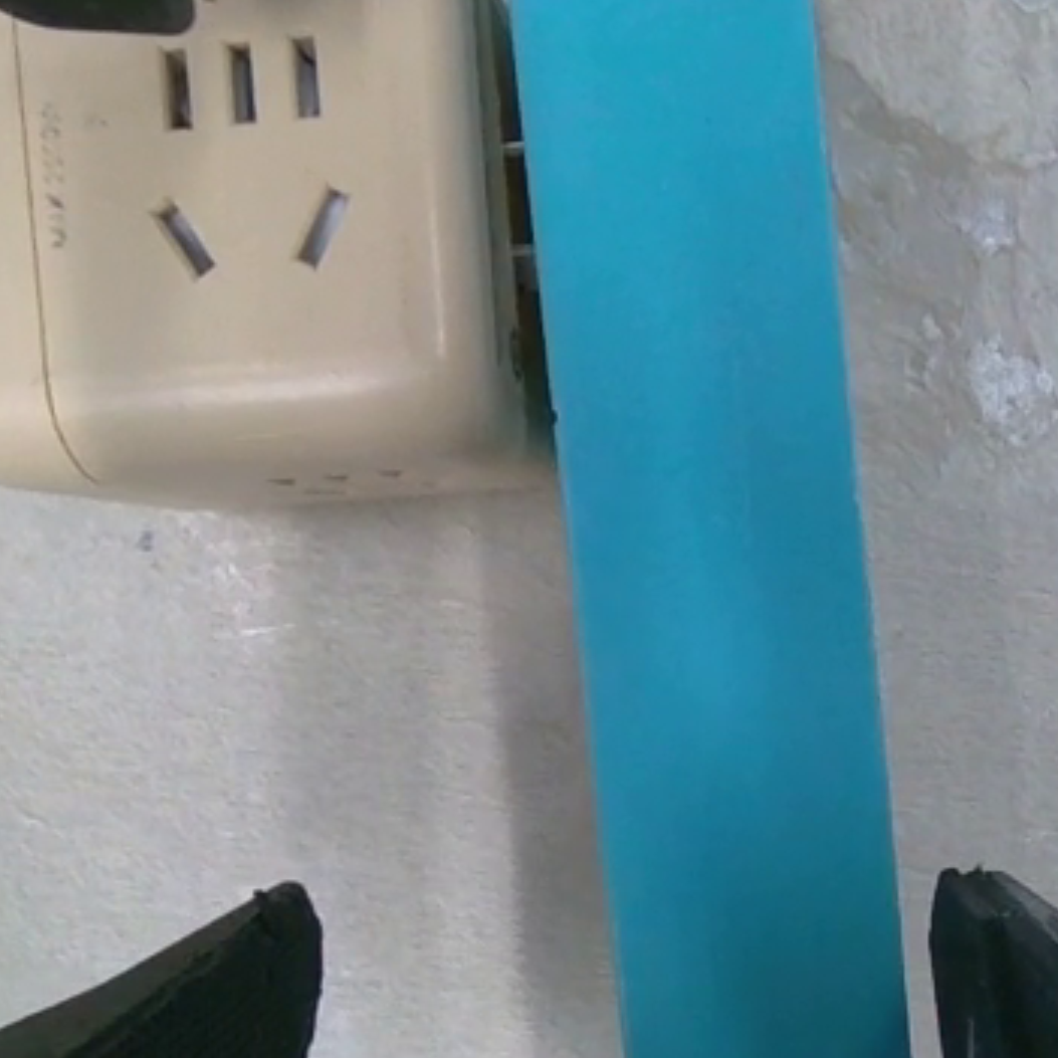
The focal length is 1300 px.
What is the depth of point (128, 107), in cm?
12.3
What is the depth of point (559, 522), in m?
0.183
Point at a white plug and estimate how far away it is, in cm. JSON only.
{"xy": [227, 296], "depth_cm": 12.5}
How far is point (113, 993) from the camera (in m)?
0.105
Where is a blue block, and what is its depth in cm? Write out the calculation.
Pixel: (661, 31)
Edges: (582, 643), (870, 614)
Apparent span = √((870 - 582)² + (643 - 614)²) = 289 px
True span ≈ 3.0 cm
Distance from the camera = focal length · true span / apparent span = 1300 · 3.0 / 289 = 13.5 cm
